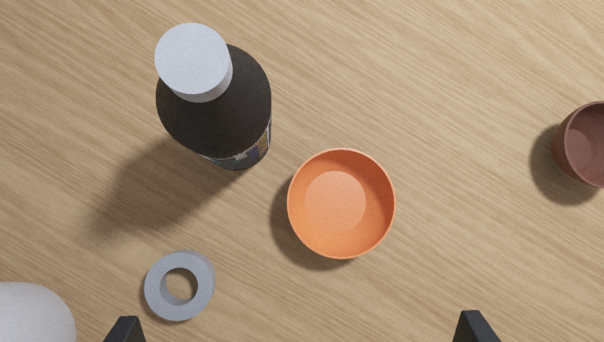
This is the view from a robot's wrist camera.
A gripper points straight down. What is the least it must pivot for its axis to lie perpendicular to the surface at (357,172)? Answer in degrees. 44
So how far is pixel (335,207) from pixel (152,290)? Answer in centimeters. 17
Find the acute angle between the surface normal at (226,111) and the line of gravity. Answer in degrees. 62
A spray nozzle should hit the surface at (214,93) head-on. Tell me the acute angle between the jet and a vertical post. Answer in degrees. 87
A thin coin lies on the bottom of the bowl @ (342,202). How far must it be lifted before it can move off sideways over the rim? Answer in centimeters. 3
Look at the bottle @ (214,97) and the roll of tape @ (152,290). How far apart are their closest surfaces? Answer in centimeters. 8
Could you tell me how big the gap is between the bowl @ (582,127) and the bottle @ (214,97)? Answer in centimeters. 26
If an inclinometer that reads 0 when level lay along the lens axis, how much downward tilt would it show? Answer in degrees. 83
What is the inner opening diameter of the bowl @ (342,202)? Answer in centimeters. 9
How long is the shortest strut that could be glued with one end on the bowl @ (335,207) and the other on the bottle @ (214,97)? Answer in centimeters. 3
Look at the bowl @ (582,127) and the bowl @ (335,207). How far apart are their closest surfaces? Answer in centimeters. 16
